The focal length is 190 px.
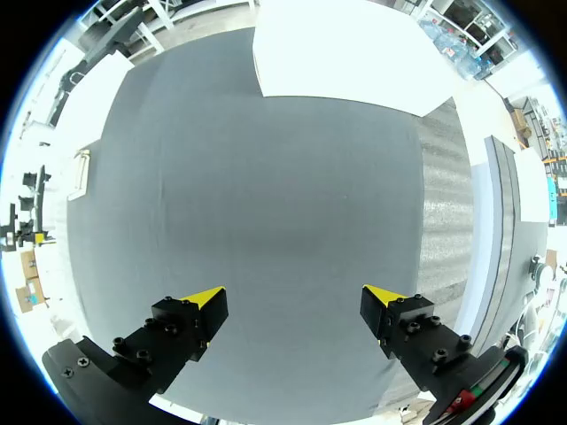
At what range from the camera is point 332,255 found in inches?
12.75

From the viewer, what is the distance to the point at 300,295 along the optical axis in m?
0.324

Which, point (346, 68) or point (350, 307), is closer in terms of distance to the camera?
point (346, 68)

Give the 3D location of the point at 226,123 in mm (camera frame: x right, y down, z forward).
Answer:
(-131, -191, 322)

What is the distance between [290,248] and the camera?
32.4 centimetres

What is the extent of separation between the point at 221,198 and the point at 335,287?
0.868ft

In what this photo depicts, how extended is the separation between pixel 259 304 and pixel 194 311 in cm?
27.3

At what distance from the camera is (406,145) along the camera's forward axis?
324mm

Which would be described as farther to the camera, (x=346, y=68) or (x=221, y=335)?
(x=221, y=335)

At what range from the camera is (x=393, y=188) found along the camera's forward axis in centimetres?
32.4

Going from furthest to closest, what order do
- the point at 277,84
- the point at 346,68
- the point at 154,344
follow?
the point at 277,84, the point at 346,68, the point at 154,344

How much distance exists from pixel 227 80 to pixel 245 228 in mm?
341

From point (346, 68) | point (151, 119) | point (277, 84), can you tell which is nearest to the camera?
point (346, 68)

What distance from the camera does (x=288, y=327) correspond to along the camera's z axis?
32.4 centimetres

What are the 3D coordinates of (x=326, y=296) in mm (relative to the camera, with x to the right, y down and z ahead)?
(63, 142, 324)

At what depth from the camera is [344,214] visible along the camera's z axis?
32.4 cm

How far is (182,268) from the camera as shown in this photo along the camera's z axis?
32.3 cm

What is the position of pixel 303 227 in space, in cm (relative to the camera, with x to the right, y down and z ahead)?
(1.9, 1.3, 32.4)

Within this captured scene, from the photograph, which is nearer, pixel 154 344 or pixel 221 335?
pixel 154 344

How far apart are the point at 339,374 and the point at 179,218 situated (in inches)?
19.73

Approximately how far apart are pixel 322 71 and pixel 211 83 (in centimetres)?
25.7

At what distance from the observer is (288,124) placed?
322 mm

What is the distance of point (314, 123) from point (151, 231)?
16.03 inches
